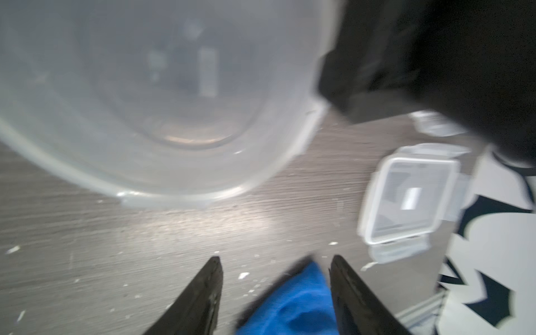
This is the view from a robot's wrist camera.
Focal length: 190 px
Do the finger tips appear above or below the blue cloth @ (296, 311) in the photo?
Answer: above
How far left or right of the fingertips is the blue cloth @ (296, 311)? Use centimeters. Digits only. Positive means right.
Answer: +3.5
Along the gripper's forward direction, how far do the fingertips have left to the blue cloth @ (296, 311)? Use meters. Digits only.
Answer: 0.080
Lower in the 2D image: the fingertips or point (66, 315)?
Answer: point (66, 315)
